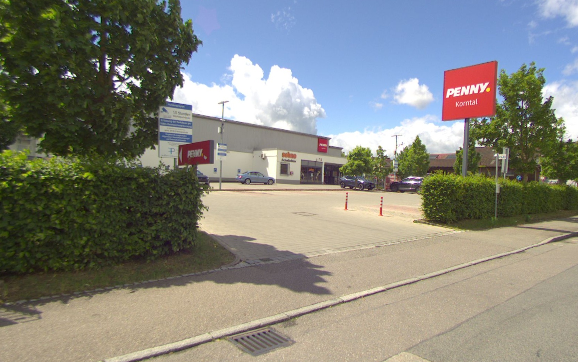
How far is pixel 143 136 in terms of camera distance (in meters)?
8.06

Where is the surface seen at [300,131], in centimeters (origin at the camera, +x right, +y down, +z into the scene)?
(171, -711, 5486)

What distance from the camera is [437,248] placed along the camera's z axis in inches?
350

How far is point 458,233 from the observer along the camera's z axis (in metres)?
11.2

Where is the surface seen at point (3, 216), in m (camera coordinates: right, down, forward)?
(-3.73, 0.45, 4.80)

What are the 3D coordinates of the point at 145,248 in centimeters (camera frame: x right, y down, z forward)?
(-238, 107, 605)

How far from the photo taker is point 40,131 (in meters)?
6.84

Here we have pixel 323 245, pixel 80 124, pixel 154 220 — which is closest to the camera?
pixel 154 220

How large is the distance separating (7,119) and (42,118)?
1.90ft

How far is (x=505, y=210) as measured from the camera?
16.2 m

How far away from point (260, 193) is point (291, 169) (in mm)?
22927

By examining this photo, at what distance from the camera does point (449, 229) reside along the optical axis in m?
11.8

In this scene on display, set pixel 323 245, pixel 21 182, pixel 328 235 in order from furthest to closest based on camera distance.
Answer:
1. pixel 328 235
2. pixel 323 245
3. pixel 21 182

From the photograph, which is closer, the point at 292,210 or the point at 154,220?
the point at 154,220

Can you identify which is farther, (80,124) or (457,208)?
(457,208)

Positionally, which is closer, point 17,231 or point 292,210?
point 17,231

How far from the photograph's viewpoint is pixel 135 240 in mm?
6017

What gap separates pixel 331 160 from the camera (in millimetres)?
52057

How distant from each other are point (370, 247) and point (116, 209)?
5457 mm

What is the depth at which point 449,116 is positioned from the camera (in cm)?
1515

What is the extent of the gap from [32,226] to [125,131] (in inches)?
162

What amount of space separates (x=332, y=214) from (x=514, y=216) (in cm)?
873

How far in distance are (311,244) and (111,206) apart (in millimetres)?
4293
